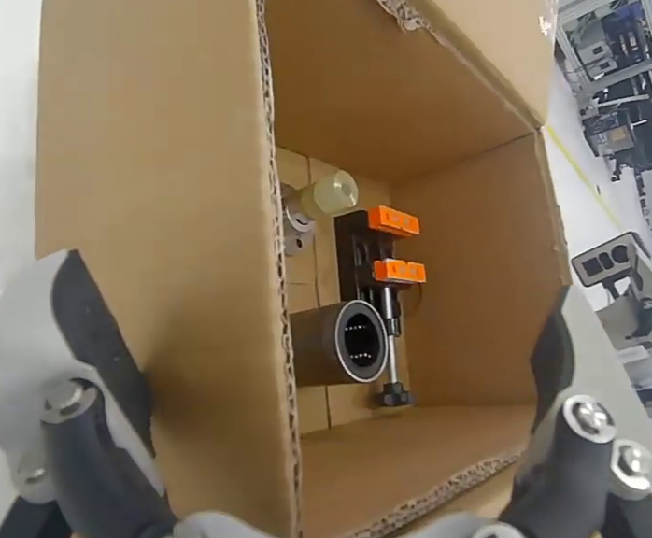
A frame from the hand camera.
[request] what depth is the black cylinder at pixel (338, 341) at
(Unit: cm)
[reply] 26.9 cm
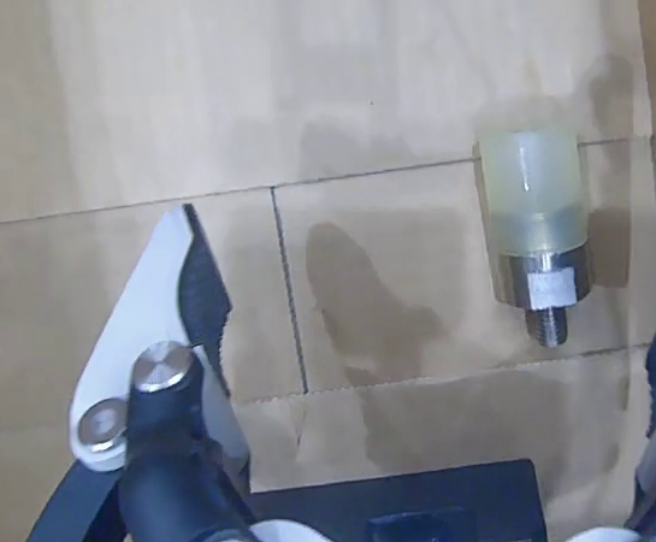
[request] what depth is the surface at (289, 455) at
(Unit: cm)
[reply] 19.3 cm
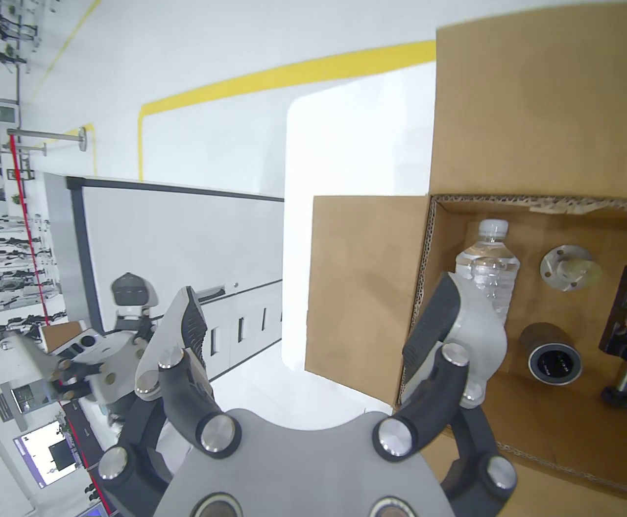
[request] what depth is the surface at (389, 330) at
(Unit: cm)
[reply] 25.3 cm
